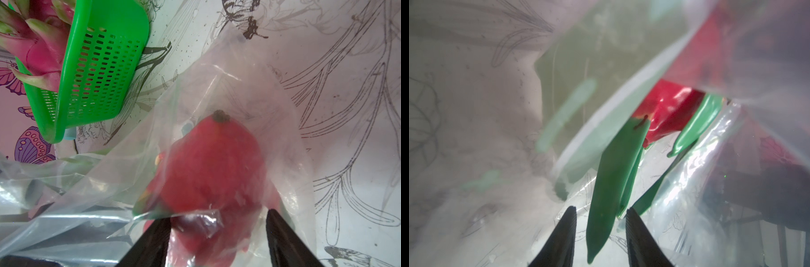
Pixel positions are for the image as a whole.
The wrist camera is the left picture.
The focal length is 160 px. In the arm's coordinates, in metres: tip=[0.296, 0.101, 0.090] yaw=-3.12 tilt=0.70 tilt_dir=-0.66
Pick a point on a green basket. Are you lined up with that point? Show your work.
Green basket: at (94, 64)
Spot straight below the gripper: (262, 179)
Error right in the picture ≈ -0.196 m
Error up in the picture ≈ 0.123 m
Picture right, in the arm's axes = (cos(yaw), sin(yaw)) = (cos(-3.12), sin(-3.12)) = (-1.000, -0.022)
Picture up, in the arm's axes = (-sin(yaw), cos(yaw)) = (0.022, -1.000)
Move = error right × picture right + error up × picture up = -0.196 × (-1.000, -0.022) + 0.123 × (0.022, -1.000) = (0.199, -0.119) m
New position = tip + move = (0.296, 0.101) + (0.199, -0.119) = (0.495, -0.018) m
Distance to move = √(0.199² + (-0.119)²) = 0.232 m
Lined up (within 0.02 m)? 0.232 ≥ 0.02, so no
